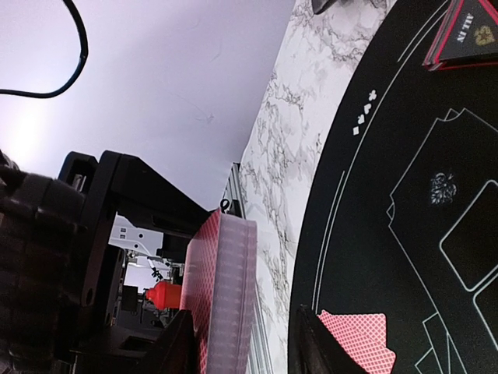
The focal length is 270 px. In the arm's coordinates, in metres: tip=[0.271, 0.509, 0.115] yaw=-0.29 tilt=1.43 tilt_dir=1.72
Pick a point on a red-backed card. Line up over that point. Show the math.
Red-backed card: pixel (363, 342)
Where the gripper would land: (413, 309)
Gap right in the image ≈ -0.048 m
Gap up in the image ≈ -0.011 m
Image right, in the arm's axes = (cos(yaw), sin(yaw)) = (cos(-0.29), sin(-0.29)) = (0.958, -0.286)
Image up, in the arm's axes = (-sin(yaw), cos(yaw)) = (0.286, 0.958)
Move = gap right × image right + gap up × image up = -0.048 × (0.958, -0.286) + (-0.011) × (0.286, 0.958) = (-0.049, 0.003) m
Goal = tip + move = (0.271, 0.509) + (-0.049, 0.003) = (0.222, 0.512) m
Distance to move = √((-0.049)² + 0.003²) = 0.049 m
Lined up before the move (within 0.02 m)? 0.049 ≥ 0.02, so no
